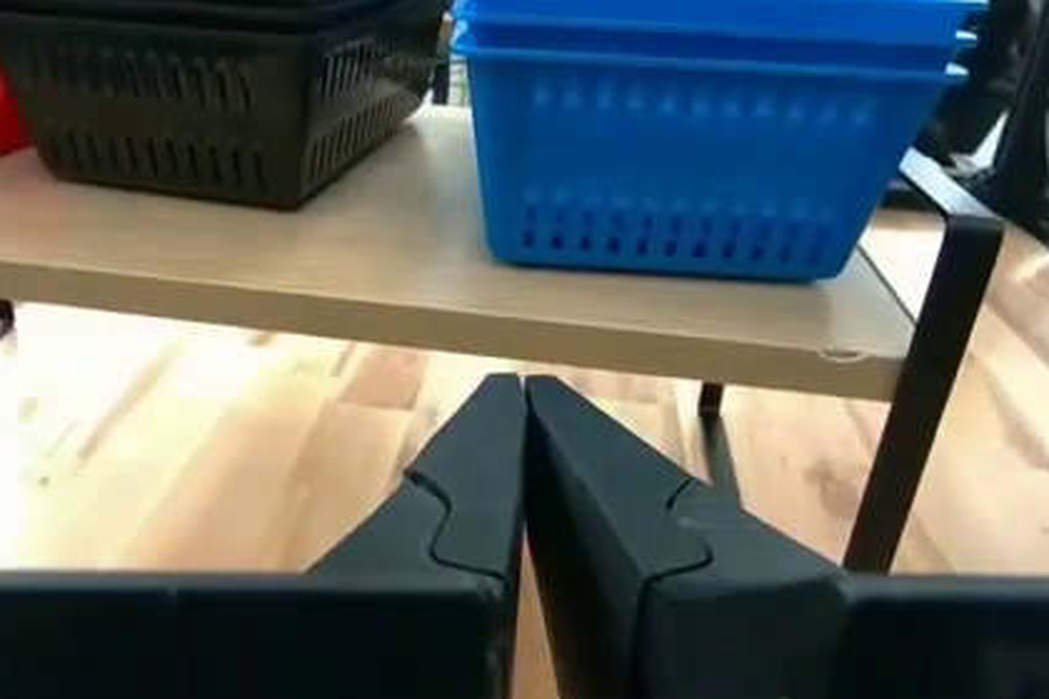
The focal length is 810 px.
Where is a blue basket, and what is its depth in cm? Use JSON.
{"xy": [675, 166], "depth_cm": 19.5}
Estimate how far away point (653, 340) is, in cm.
18.7
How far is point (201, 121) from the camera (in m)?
0.230
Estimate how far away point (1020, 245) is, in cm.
66.1
